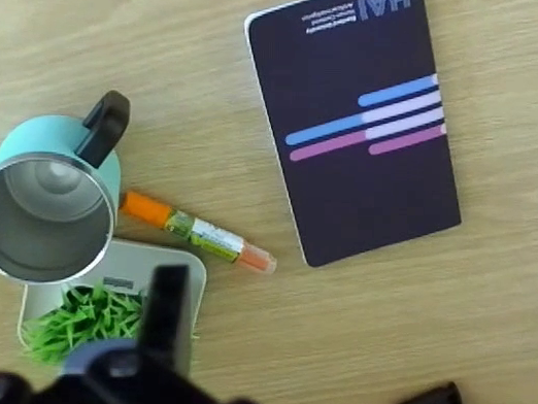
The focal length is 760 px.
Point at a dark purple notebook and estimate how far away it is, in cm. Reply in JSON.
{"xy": [338, 45], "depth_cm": 54.9}
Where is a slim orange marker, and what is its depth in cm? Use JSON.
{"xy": [201, 233], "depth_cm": 58.1}
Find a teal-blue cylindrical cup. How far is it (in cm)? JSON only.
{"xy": [45, 200], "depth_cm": 57.6}
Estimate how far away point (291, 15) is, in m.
0.538
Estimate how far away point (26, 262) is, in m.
0.493
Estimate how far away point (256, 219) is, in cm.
60.4
